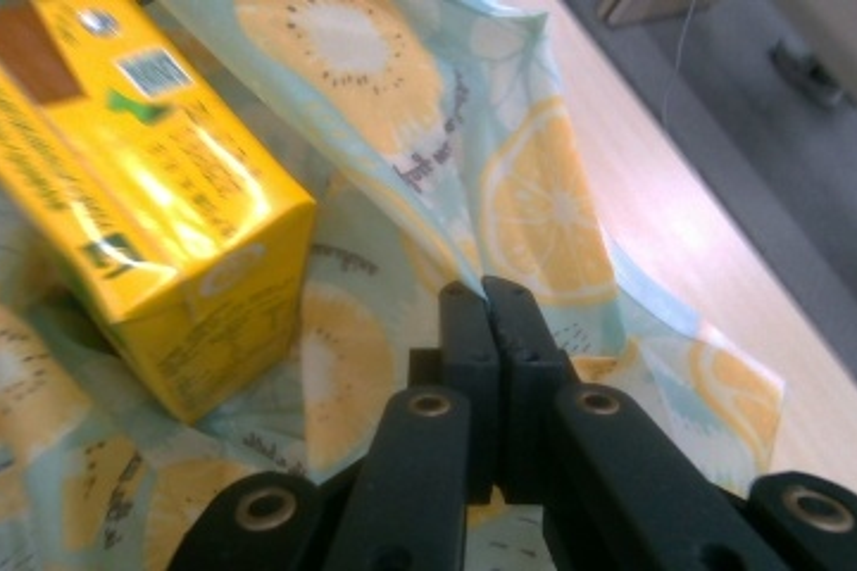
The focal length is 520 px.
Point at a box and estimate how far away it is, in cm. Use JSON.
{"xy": [132, 179], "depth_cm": 9.1}
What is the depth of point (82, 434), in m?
0.128
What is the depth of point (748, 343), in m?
0.287
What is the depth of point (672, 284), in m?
0.284
